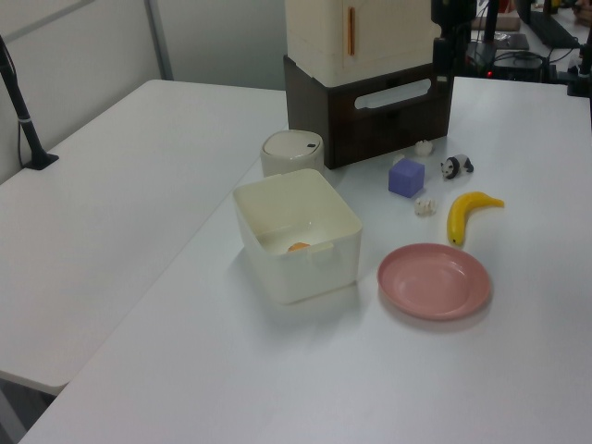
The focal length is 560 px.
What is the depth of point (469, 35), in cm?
102.5
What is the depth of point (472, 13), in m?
0.923
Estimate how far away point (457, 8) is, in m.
0.911
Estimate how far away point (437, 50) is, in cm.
93.0
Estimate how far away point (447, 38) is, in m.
0.932
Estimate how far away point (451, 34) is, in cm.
93.6
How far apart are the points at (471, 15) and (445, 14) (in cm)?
4.3
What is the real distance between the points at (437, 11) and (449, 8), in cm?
2.1
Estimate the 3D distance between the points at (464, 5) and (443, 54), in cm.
8.1
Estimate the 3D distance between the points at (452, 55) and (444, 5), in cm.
8.4
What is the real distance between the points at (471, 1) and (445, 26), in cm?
5.3
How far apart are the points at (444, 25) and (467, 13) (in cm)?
4.0
